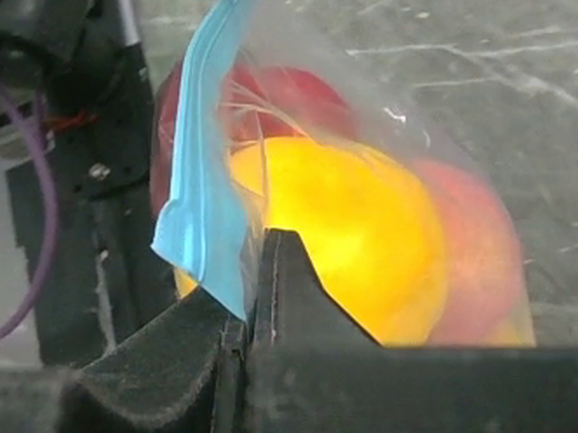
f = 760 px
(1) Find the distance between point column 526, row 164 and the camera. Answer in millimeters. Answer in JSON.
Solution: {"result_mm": 494}
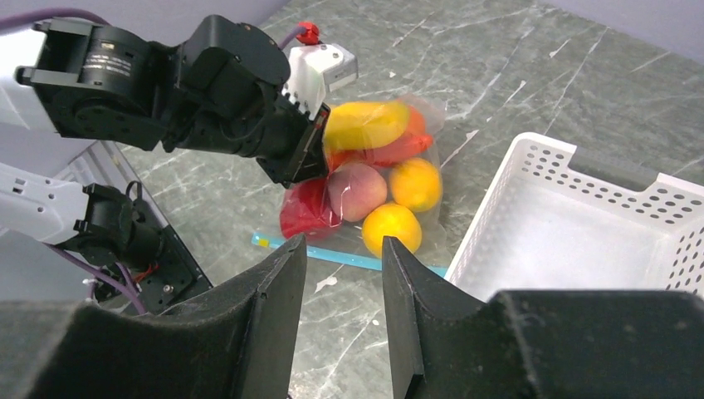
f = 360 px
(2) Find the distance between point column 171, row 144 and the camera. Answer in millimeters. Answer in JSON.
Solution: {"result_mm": 316}
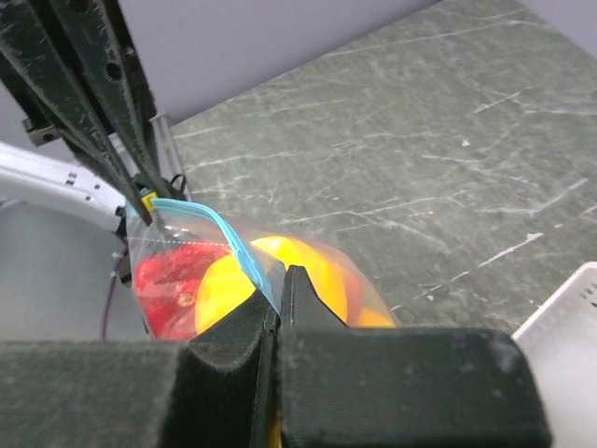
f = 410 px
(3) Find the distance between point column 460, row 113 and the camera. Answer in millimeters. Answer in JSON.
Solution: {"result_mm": 660}
